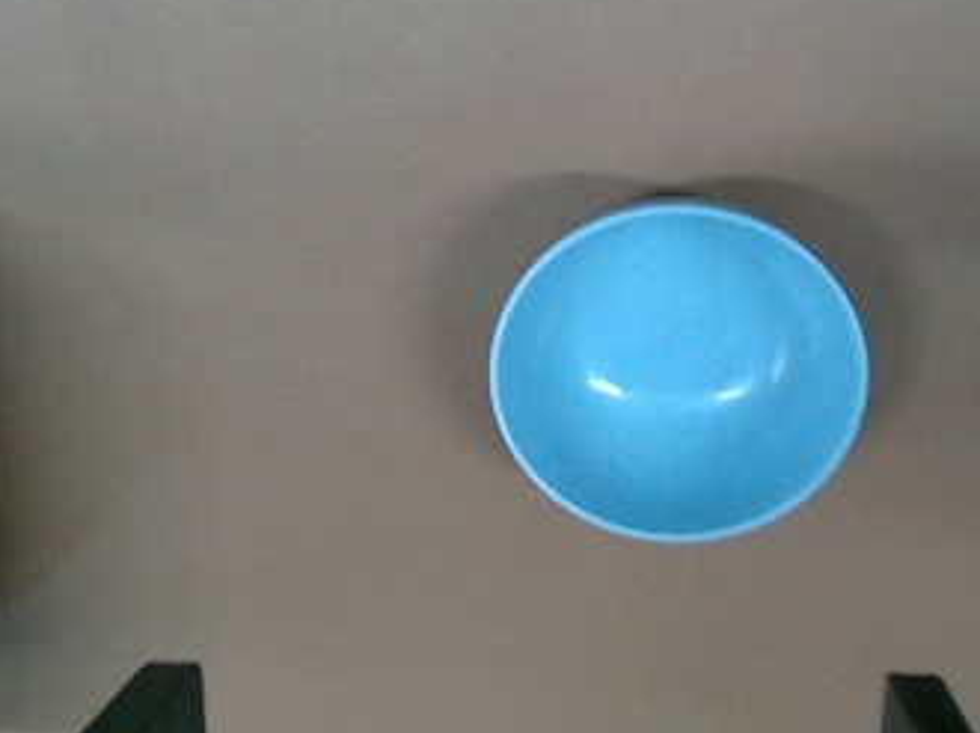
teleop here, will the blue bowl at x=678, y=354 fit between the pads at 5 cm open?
no
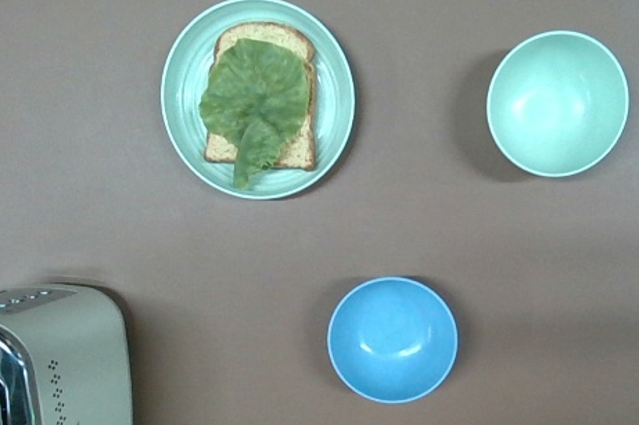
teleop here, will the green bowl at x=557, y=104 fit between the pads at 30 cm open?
yes
